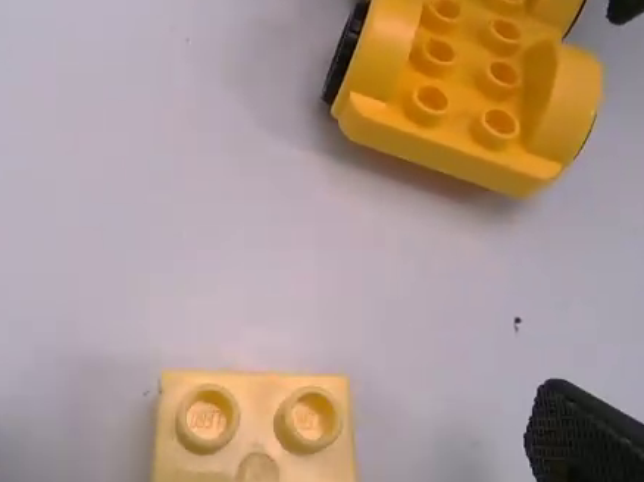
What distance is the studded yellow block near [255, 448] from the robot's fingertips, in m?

0.006 m

